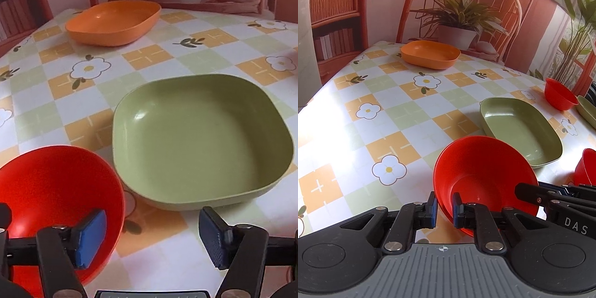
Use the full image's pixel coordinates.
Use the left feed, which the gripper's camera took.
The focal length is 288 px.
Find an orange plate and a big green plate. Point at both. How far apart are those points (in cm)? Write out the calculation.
Orange plate: at (113, 21), depth ≈ 48.7 cm
Big green plate: at (199, 139), depth ≈ 26.7 cm
Offset in the image plane ≈ 24.9 cm
Depth offset = 48.7 − 26.7 = 22.0 cm
Distance = √(offset in the image plane² + depth offset²) = √(24.9² + 22.0²) = 33.2 cm
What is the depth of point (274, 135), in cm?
23.5
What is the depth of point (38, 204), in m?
0.198
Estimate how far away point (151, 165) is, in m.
0.253
